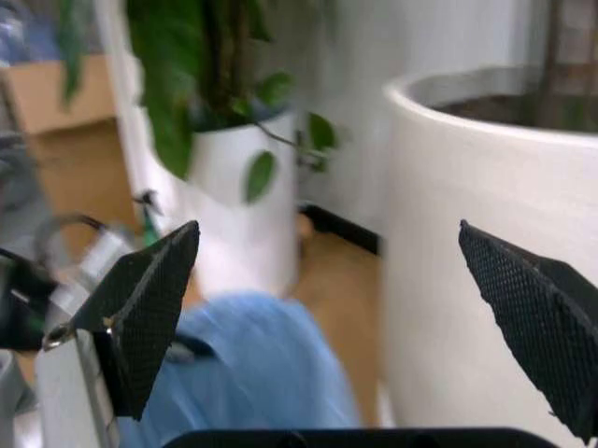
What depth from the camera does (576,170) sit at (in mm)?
205

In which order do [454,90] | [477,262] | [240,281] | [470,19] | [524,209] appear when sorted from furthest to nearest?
[240,281]
[470,19]
[454,90]
[524,209]
[477,262]

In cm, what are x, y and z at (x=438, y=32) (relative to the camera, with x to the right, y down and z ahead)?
(35.3, -36.2, 73.7)

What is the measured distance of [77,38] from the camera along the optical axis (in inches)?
20.90

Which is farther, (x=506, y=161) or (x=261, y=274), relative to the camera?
(x=261, y=274)

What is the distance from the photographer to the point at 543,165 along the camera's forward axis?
0.707ft

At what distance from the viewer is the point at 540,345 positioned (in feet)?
0.260

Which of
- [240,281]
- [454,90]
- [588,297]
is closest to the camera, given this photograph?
[588,297]

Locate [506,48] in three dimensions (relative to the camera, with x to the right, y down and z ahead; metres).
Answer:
(0.457, -0.291, 0.643)

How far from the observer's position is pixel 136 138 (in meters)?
1.020

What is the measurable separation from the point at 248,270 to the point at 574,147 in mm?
736

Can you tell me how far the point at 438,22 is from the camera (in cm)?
73.2

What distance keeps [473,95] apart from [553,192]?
1.144ft

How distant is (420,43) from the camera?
77.6 centimetres

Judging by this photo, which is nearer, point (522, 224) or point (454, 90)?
point (522, 224)

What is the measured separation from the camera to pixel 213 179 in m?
0.747

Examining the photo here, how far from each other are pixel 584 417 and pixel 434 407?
1.078 feet

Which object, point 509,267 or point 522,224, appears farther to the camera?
point 522,224

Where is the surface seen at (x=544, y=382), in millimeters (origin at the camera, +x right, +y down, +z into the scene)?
(66, 31, 79)

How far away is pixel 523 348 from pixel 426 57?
82.2 cm

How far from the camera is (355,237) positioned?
109.4cm

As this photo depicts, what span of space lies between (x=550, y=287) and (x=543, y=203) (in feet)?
0.624

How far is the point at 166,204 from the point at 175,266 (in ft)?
3.590
